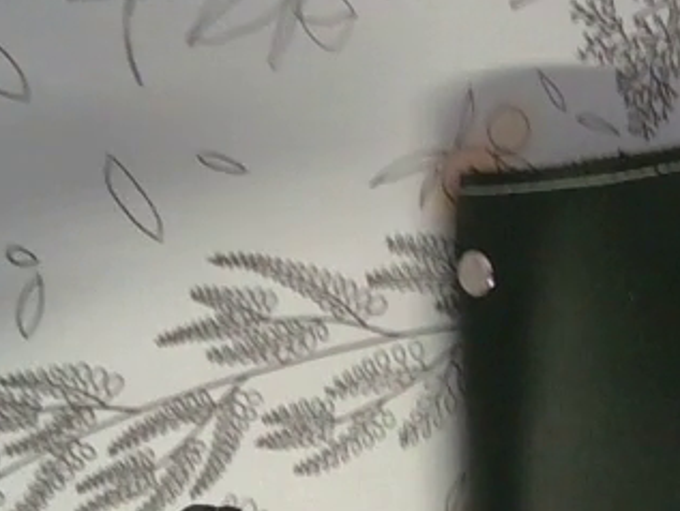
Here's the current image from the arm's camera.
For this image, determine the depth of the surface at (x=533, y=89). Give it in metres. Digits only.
0.158

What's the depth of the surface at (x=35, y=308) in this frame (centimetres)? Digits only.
13.0

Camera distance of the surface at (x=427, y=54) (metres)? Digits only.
0.150

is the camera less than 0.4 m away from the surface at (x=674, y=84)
yes

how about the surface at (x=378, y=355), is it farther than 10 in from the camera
no

